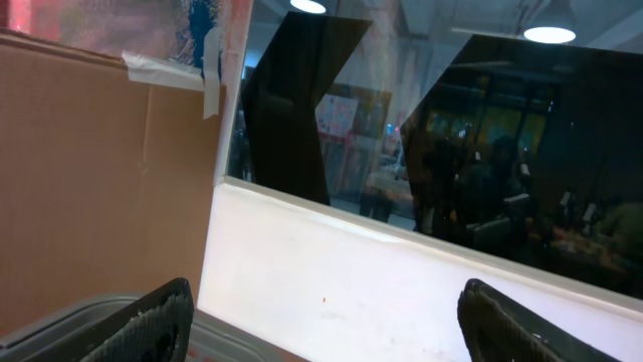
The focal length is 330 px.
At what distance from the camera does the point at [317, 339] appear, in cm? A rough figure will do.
78
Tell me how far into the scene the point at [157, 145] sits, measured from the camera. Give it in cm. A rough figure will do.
64
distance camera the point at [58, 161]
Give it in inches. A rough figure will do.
19
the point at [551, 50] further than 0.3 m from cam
yes
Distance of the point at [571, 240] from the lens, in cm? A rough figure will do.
63
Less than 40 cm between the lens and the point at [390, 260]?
no
